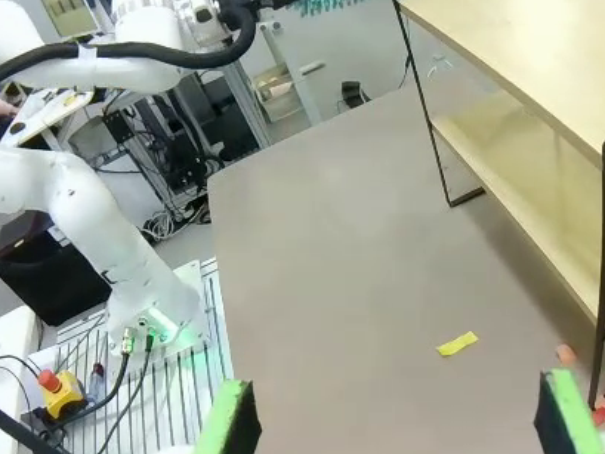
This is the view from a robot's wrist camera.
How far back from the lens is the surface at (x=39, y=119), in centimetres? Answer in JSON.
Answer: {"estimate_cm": 232.2}
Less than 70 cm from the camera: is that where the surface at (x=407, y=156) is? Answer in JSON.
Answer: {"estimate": false}
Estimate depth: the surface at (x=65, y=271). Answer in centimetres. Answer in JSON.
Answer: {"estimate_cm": 230.1}
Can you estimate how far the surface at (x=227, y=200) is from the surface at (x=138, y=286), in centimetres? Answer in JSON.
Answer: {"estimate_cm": 24.4}
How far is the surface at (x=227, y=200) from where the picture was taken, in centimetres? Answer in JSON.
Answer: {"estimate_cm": 105.8}
